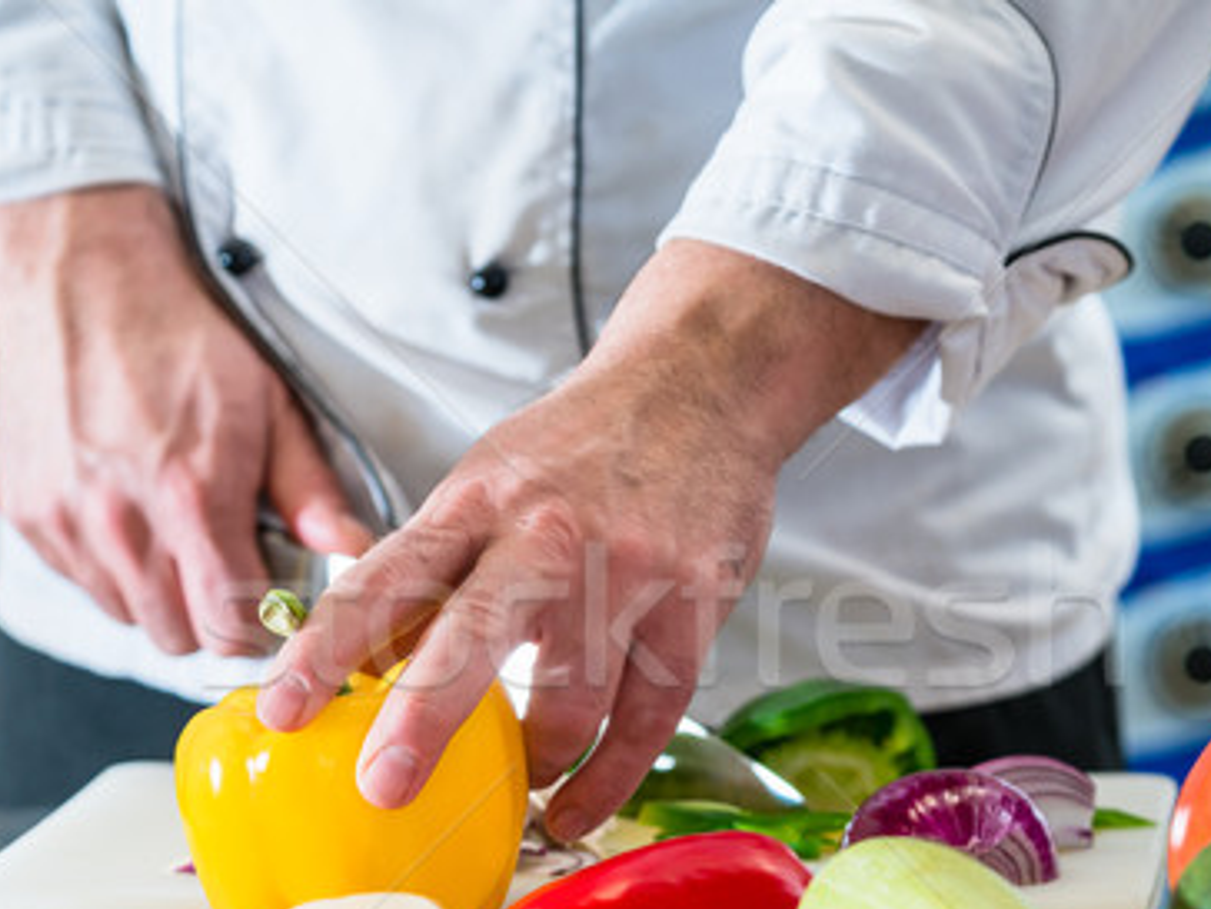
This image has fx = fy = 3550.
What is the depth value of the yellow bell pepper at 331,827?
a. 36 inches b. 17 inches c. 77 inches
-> a.
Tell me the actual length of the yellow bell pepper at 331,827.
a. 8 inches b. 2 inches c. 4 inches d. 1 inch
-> c.
